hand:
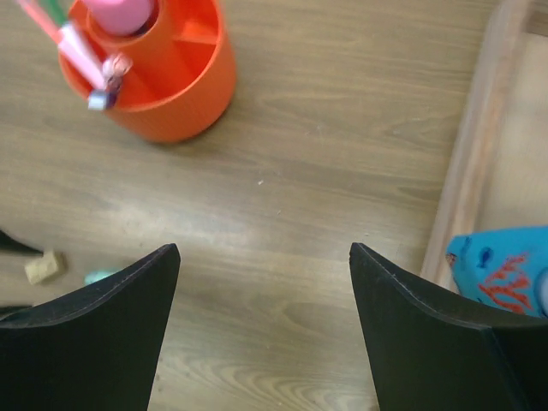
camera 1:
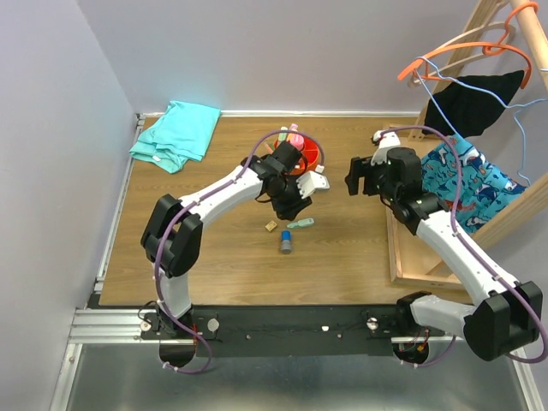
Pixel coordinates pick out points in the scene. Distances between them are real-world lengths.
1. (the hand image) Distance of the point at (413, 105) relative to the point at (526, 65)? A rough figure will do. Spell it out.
One hundred twenty-five millimetres.
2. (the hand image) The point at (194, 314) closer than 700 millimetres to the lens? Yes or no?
Yes.
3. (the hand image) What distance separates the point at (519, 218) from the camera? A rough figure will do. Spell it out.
Three hundred twenty-two millimetres.
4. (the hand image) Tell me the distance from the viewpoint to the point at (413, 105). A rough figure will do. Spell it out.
Three hundred fifty-nine millimetres.
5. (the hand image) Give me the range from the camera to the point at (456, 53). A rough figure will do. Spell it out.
Three hundred sixty-seven millimetres.
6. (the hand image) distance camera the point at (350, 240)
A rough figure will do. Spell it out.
Three hundred thirty-five millimetres.
